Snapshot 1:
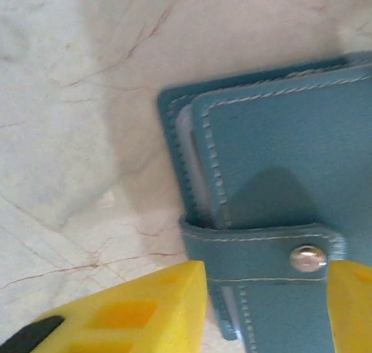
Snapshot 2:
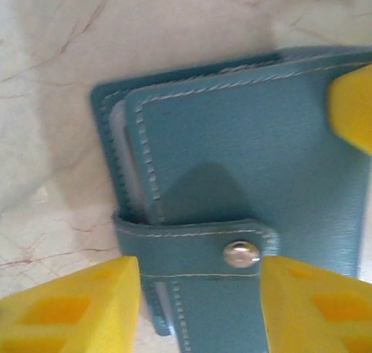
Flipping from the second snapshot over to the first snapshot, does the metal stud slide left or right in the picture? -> right
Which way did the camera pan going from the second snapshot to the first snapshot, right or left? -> left
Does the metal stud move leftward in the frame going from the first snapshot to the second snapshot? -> yes
